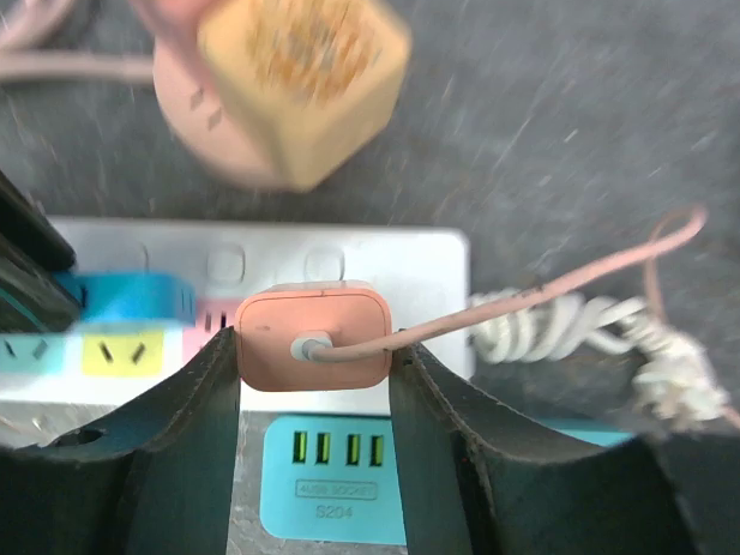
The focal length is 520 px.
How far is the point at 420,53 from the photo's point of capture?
0.268 meters

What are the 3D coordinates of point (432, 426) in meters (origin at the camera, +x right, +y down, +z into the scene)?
(0.011, 0.026, 0.091)

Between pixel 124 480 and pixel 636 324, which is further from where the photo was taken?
pixel 636 324

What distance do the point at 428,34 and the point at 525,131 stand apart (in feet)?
0.231

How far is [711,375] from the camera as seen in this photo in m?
0.259

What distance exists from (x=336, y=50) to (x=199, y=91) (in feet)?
0.278

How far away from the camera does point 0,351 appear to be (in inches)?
7.97

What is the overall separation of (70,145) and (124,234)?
7.3 cm

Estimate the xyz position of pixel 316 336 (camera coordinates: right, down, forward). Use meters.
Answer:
(-0.014, 0.015, 0.136)

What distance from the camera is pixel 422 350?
12.5 cm

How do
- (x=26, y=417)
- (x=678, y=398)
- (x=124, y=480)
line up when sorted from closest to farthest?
1. (x=124, y=480)
2. (x=26, y=417)
3. (x=678, y=398)

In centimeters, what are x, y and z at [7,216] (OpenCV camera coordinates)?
(-9.6, -1.6, 12.8)

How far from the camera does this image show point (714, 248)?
0.878 ft

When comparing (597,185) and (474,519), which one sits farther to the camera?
(597,185)

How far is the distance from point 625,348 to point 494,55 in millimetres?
158

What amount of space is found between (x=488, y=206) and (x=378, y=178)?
0.056m

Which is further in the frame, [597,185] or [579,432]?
[597,185]

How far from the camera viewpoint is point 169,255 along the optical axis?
21.4 cm

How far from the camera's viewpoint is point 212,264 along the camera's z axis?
0.705ft

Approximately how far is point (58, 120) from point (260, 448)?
19.1 cm

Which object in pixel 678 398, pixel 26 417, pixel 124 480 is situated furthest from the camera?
pixel 678 398

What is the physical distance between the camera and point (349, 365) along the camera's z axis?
13.6cm

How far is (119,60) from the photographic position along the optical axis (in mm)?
253
